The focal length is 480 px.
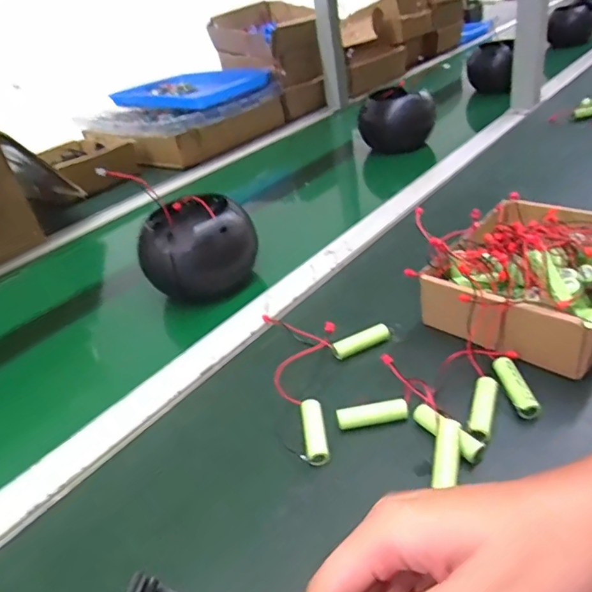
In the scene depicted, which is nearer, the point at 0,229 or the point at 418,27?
the point at 0,229

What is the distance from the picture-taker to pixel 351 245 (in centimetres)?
57.1

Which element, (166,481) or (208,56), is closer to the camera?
(166,481)

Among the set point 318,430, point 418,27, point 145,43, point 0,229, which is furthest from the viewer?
point 418,27

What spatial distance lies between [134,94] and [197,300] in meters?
0.784

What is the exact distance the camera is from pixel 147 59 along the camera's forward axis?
52.87 inches

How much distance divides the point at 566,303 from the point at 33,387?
79.6 centimetres

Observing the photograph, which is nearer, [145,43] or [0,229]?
[0,229]

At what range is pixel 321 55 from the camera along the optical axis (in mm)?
1102

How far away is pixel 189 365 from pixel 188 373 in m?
0.012

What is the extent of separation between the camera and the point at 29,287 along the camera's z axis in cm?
83.5

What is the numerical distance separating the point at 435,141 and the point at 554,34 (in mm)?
402

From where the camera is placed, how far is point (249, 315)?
49.0cm

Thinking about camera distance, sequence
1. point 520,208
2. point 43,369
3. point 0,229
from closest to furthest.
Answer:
point 520,208, point 0,229, point 43,369

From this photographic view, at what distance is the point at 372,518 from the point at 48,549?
0.240 m

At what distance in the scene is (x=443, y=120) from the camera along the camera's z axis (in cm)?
148.3

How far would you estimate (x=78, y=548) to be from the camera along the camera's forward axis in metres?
0.305

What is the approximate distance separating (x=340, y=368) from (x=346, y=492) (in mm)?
116

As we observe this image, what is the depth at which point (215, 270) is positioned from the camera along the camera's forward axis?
0.519 metres

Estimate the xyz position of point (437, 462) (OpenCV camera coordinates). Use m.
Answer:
(0.090, 0.106, 0.303)

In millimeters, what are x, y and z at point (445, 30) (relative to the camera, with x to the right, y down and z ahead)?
(491, -869, 1562)

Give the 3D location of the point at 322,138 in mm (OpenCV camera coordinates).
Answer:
(66, -392, 1187)

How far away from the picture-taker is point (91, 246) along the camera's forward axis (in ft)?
2.877
